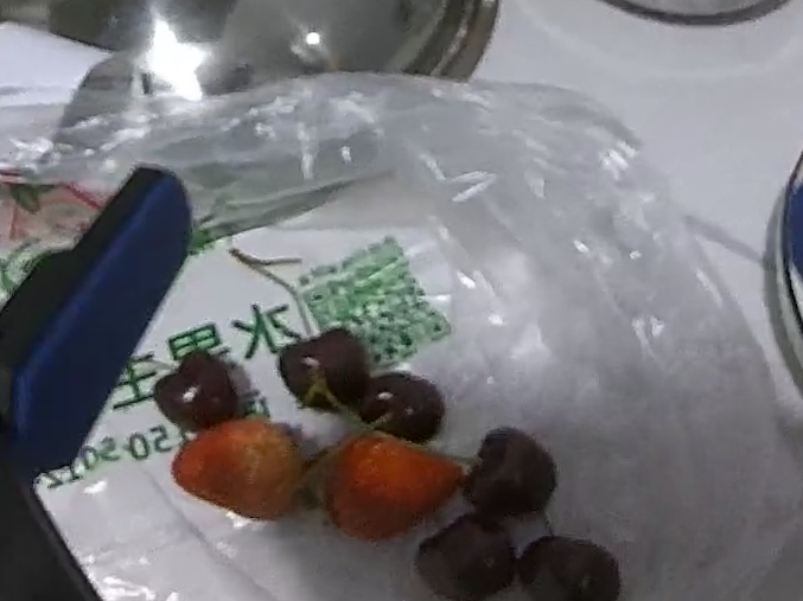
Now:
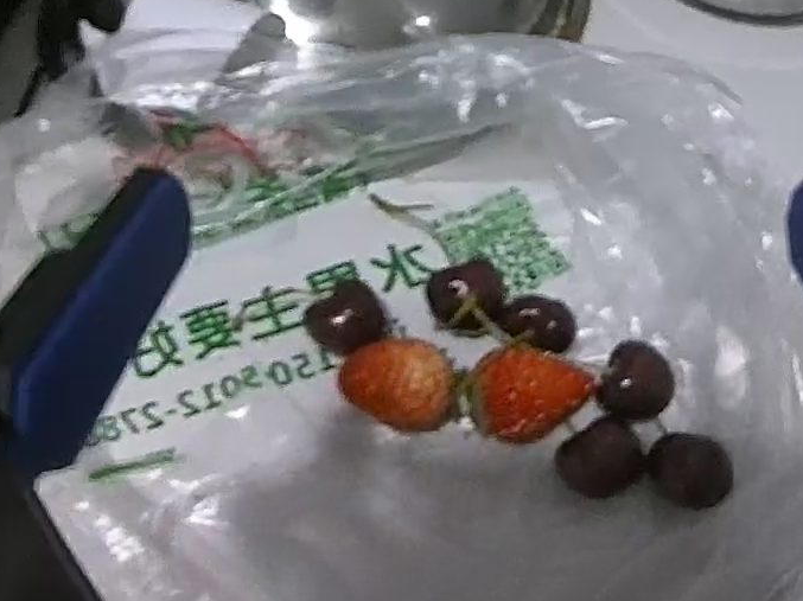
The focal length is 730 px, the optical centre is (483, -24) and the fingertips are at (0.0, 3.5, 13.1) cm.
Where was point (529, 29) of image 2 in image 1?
[420, 46]
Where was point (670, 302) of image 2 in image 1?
[558, 375]
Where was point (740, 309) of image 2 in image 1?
[636, 384]
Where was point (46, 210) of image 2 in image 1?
out of view
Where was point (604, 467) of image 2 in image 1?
[472, 569]
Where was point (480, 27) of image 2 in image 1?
[351, 54]
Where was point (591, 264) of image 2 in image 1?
[472, 329]
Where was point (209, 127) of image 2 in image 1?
[53, 185]
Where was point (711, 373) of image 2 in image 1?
[602, 458]
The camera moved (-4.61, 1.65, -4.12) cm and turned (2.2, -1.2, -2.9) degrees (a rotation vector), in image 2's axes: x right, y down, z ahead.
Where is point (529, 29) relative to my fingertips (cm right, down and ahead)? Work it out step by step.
Match in image 1: (420, 46)
Lens distortion: small
Corrected for the turn = (420, 46) rotated by (-2.2, 1.2, 2.9) degrees = (431, 71)
Shift in x = 431 − 529 = -98 px
Pixels from centre = 431 − 483 = -52 px
Depth = (focal length × move right − pixels from centre × move ahead) ÷ shift = (730 × (-4.61) − (-52) × (-4.12)) ÷ (-98) = (-3365.3 − 214.24) ÷ (-98) = -3579.54 ÷ (-98) = 36.5 cm
Right of the camera = (x − centre x) × depth ÷ focal length = (529 − 483) × 36.5 ÷ 730 = 2.3 cm
Down from the camera = (y − centre y) × depth ÷ focal length = (29 − (-24)) × 36.5 ÷ 730 = 2.6 cm
Offset = (right, down, depth) − fingertips = (2.3, 2.6, 36.5) − (0.0, 3.5, 13.1) = (2.3, -0.9, 23.4) cm
Is that point where the fingertips would close? no
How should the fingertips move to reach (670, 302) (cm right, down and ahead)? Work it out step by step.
Match in image 1: (558, 375)
Lens distortion: too large to triangulate
Estimated depth ≈ 23.3 cm
Right of the camera ≈ 6.6 cm
Down from the camera ≈ 11.5 cm
Offset = (right, down, depth) − fingertips = (6.6, 11.5, 23.3) − (0.0, 3.5, 13.1) = (6.6, 8.0, 10.2) cm
Is that point where the fingertips would close? no
